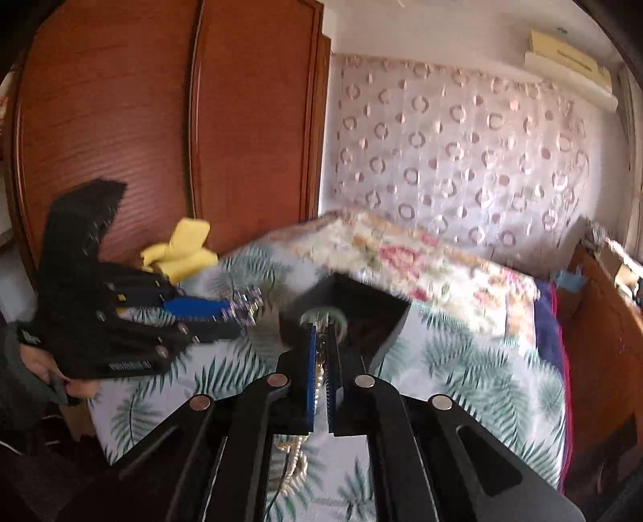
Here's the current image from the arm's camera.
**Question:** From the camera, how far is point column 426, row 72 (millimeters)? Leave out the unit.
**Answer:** 1389

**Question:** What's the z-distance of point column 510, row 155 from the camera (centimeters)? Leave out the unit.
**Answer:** 131.4

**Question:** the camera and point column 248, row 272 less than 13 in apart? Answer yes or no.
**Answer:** no

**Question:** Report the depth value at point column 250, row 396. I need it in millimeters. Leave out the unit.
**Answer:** 69

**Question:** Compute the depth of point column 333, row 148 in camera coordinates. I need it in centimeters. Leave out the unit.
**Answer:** 217.8

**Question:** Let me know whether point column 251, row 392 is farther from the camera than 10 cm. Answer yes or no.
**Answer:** no

